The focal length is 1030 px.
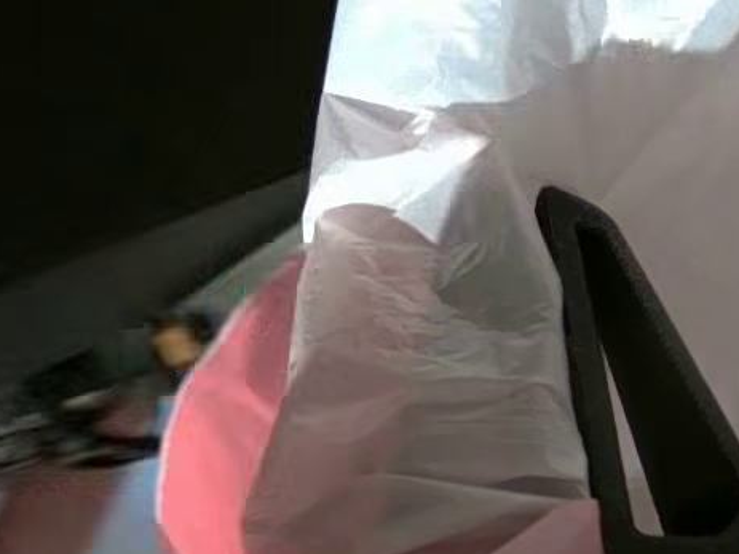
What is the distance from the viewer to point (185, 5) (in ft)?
0.680

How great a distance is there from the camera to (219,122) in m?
0.201

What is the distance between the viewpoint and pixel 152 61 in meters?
0.197

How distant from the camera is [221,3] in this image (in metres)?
0.215

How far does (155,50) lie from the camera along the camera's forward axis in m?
0.198

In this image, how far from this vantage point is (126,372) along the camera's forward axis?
14.57 inches
